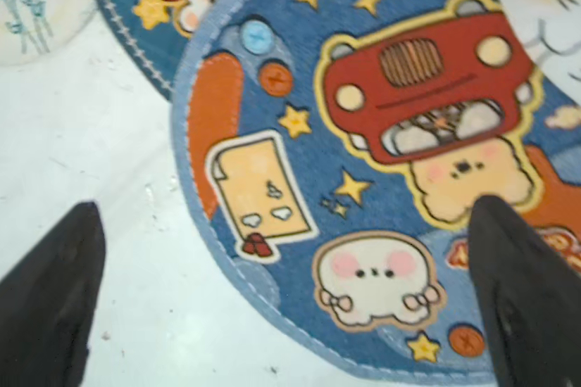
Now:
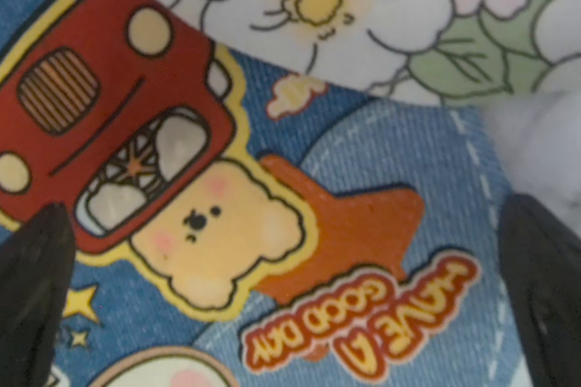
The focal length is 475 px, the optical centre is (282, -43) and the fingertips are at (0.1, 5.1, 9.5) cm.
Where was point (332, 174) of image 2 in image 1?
[568, 169]
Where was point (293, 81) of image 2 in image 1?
[571, 110]
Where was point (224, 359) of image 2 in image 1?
[433, 252]
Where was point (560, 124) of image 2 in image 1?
out of view
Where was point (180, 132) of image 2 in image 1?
[482, 114]
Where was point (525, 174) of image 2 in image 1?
out of view
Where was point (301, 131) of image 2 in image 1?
[560, 139]
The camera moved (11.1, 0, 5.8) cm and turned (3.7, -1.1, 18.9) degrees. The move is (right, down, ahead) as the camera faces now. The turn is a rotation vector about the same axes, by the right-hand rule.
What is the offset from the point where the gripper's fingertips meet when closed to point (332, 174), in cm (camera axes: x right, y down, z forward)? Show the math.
In image 1: (568, 169)
Lens distortion: small
Without the rotation = (568, 169) rotated by (-3.7, 1.1, -18.9) degrees = (649, 98)
Parallax in x = 649 - 332 = 317 px
Pixels from centre = 649 - 282 = 367 px
Depth = (focal length × move right - pixels from centre × move ahead) / parallax = (475 × 11.1 - 367 × 5.8) / 317 = (5272.5 - 2128.6) / 317 = 3143.9 / 317 = 9.9 cm
Right of the camera ≈ 1.1 cm
Down from the camera ≈ 4.2 cm
Offset = (right, down, depth) - fingertips = (1.1, 4.2, 9.9) - (0.1, 5.1, 9.5) = (1.0, -0.9, 0.4) cm
Between the fingers? maybe
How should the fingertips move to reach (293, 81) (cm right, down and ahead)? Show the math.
In image 1: (571, 110)
Lens distortion: small
Without the rotation = (571, 110) rotated by (-3.7, 1.1, -18.9) degrees = (629, 39)
Parallax in x = 629 - 293 = 336 px
Pixels from centre = 629 - 282 = 347 px
Depth = (focal length × move right - pixels from centre × move ahead) / parallax = (475 × 11.1 - 347 × 5.8) / 336 = (5272.5 - 2012.6) / 336 = 3259.9 / 336 = 9.7 cm
Right of the camera = (x - centre x) × depth / focal length = (293 - 282) × 9.7 / 475 = 0.2 cm
Down from the camera = (y - centre y) × depth / focal length = (81 - (-43)) × 9.7 / 475 = 2.5 cm
Offset = (right, down, depth) - fingertips = (0.2, 2.5, 9.7) - (0.1, 5.1, 9.5) = (0.1, -2.6, 0.2) cm
Between the fingers? no
